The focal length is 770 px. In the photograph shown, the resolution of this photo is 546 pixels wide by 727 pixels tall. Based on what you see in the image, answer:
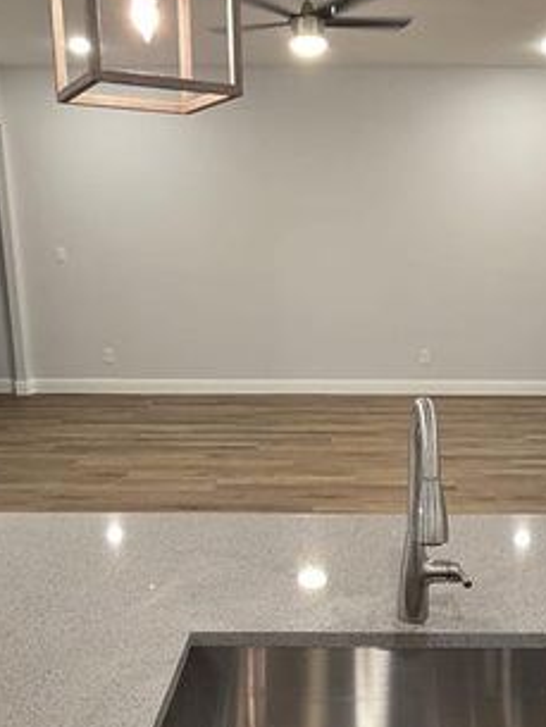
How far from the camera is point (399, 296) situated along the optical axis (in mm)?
6457

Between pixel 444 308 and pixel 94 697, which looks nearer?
pixel 94 697

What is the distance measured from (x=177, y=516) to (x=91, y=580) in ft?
1.04

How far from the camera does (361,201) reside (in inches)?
251

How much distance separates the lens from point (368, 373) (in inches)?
259

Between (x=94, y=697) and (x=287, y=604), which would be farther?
(x=287, y=604)

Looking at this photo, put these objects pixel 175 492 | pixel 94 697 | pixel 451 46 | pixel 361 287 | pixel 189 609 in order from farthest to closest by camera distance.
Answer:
pixel 361 287 > pixel 451 46 > pixel 175 492 > pixel 189 609 > pixel 94 697

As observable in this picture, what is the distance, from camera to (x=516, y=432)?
5268 mm

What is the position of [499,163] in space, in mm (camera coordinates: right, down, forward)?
(1858, -1628, 6233)

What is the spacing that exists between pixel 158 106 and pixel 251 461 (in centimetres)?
355

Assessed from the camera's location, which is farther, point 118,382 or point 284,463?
point 118,382

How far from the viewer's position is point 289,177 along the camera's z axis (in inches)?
252

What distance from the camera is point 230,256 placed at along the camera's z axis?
654 centimetres

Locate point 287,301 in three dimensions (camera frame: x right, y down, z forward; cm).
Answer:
(13, -52, 655)

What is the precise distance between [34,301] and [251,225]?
197cm

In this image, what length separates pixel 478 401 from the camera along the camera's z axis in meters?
6.25

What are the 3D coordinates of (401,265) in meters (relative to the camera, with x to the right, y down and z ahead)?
(1.09, -0.81, 6.42)

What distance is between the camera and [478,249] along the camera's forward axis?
633cm

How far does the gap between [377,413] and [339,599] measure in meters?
4.73

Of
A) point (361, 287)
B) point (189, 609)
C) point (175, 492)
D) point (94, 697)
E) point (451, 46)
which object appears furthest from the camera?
point (361, 287)

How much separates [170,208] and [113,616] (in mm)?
5663

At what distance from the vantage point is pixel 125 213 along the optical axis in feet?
21.5

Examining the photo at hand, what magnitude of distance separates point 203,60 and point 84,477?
3.48 meters
